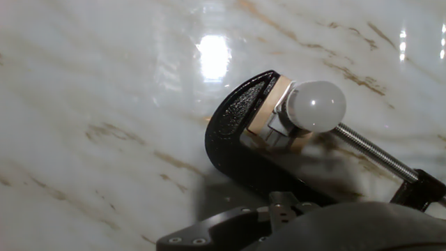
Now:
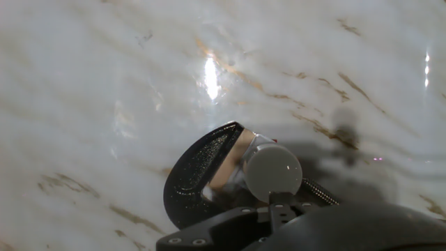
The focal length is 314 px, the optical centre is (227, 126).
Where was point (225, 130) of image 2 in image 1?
[262, 78]
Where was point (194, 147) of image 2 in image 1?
[232, 95]
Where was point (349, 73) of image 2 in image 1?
[378, 22]
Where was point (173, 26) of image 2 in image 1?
out of view
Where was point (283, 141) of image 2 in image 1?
hidden
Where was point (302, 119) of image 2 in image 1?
[333, 67]
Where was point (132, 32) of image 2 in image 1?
out of view
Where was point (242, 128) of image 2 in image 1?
[279, 75]
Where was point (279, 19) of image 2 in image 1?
out of view
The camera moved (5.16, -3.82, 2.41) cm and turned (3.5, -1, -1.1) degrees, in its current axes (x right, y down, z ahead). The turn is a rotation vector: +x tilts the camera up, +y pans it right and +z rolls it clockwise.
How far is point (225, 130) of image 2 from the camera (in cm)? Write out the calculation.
In image 1: (262, 78)
Lens distortion: small
Without the rotation = (262, 78) rotated by (-3.5, 1, 1.1) degrees = (268, 98)
Shift in x = 268 - 225 = 43 px
Pixels from centre = 268 - 227 = 41 px
Depth = (focal length · move right - pixels from centre · move ahead) / shift = (314 · 5.16 - 41 · 2.41) / 43 = (1620.24 - 98.81) / 43 = 1521.43 / 43 = 35.4 cm
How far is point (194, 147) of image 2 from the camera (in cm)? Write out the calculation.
In image 1: (232, 95)
Lens distortion: small
Without the rotation = (232, 95) rotated by (-3.5, 1, 1.1) degrees = (238, 114)
Shift in x = 238 - 194 = 44 px
Pixels from centre = 238 - 227 = 11 px
Depth = (focal length · move right - pixels from centre · move ahead) / shift = (314 · 5.16 - 11 · 2.41) / 44 = (1620.24 - 26.51) / 44 = 1593.73 / 44 = 36.2 cm
